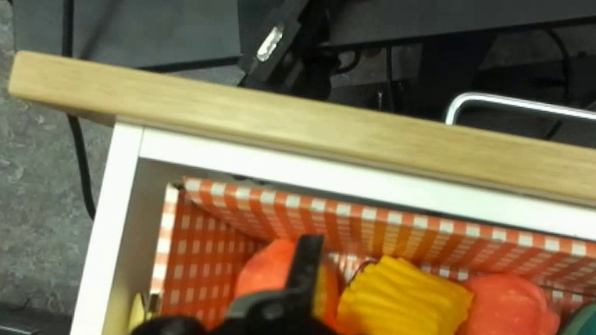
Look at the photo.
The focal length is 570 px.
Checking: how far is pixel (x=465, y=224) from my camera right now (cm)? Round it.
Its depth is about 22 cm.

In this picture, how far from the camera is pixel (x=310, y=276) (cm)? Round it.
13 cm or so.

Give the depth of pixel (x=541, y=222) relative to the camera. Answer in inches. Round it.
Its depth is about 9 in.

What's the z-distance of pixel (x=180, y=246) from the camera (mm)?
Estimated at 254 mm.

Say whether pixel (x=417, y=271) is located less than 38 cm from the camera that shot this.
Yep.

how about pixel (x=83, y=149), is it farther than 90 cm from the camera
Nope.

